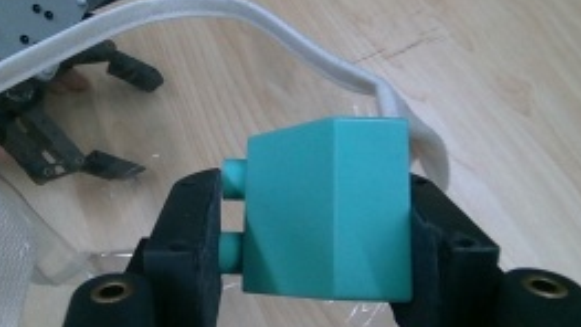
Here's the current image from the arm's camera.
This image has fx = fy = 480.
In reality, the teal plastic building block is 3.2 centimetres wide.
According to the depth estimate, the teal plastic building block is 8.7 centimetres from the camera.
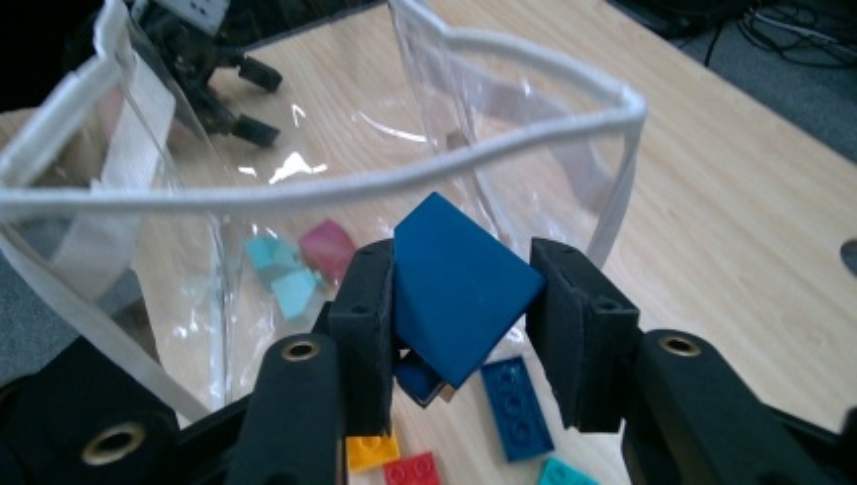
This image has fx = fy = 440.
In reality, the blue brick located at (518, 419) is 2.8 centimetres wide.
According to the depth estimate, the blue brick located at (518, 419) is 28.4 centimetres from the camera.
